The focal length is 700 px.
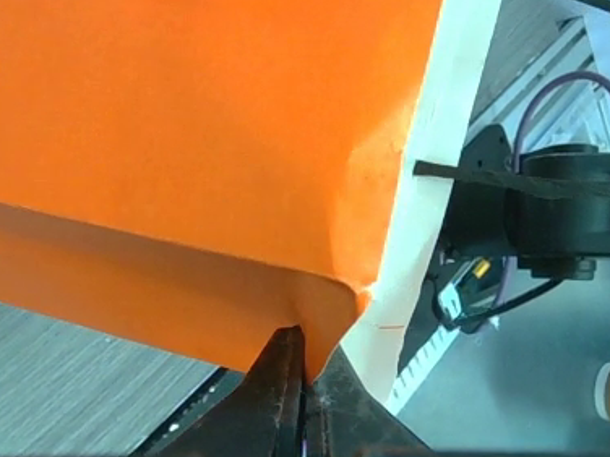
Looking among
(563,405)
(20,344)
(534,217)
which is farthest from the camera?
(563,405)

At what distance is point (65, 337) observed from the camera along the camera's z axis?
346 millimetres

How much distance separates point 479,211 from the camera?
49.8 cm

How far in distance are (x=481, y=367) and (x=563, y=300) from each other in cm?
15.5

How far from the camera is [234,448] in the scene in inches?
3.24

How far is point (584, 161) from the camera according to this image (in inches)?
17.29

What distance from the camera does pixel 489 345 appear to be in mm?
598

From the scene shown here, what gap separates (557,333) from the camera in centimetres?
67.8

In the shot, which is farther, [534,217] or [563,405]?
[563,405]

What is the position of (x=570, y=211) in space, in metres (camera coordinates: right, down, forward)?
(0.167, -0.010, 0.439)

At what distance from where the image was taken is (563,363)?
68.7 cm

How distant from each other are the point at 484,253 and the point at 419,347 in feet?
0.283

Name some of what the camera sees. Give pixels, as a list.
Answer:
- orange bag (31, 60)

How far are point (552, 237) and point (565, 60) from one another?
0.332 meters

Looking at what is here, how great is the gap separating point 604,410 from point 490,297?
25.2 centimetres

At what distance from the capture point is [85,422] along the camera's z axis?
1.153 feet

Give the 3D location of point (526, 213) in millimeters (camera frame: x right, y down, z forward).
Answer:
(146, -10, 460)
